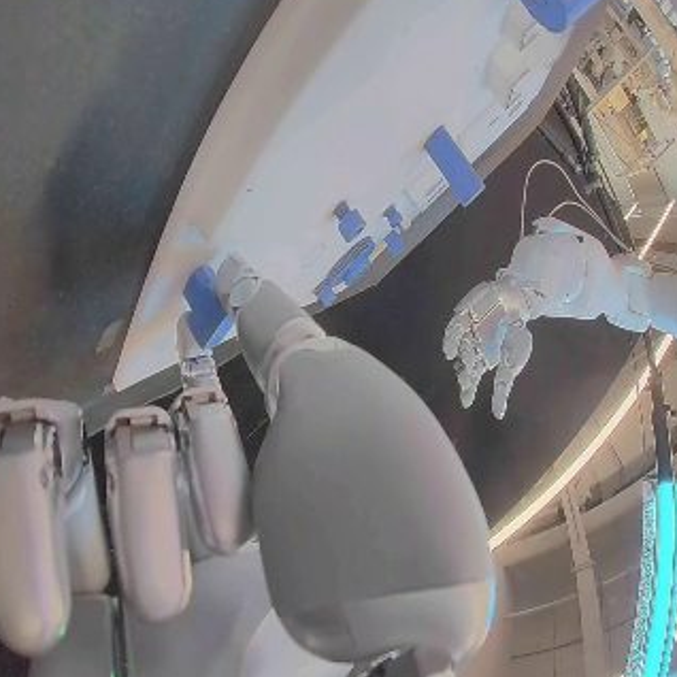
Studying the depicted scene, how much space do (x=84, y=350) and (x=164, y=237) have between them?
6.4cm

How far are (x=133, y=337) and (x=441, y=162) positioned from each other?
0.591 feet

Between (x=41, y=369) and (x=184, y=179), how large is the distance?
0.092 m

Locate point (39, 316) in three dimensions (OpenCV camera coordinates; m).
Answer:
(-0.100, -0.010, 0.062)

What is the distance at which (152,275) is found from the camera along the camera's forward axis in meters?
0.096

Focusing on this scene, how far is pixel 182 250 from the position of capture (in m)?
0.097

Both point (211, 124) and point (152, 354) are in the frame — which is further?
point (152, 354)

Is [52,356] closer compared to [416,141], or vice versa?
[52,356]

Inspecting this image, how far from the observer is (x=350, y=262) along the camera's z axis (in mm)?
299

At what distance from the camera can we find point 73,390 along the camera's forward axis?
0.110 metres

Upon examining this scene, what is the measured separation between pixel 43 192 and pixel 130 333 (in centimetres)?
8.1

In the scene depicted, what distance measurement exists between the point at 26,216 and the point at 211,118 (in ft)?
0.185

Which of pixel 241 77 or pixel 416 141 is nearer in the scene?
pixel 241 77

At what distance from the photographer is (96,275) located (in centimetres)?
7.6

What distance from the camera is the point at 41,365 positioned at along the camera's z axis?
0.250 ft

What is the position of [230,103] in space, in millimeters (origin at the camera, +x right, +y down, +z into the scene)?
(-27, -55, 68)

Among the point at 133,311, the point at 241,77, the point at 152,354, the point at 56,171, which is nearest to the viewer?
the point at 56,171

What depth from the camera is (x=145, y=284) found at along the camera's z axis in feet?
0.324

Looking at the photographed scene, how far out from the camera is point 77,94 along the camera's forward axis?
0.035 metres

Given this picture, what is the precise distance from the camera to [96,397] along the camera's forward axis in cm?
13.9

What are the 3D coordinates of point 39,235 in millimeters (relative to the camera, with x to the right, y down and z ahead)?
(-77, -26, 47)

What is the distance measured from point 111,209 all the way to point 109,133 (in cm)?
2.3

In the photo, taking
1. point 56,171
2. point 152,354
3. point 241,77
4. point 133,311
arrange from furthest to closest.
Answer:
point 152,354 > point 133,311 > point 241,77 > point 56,171
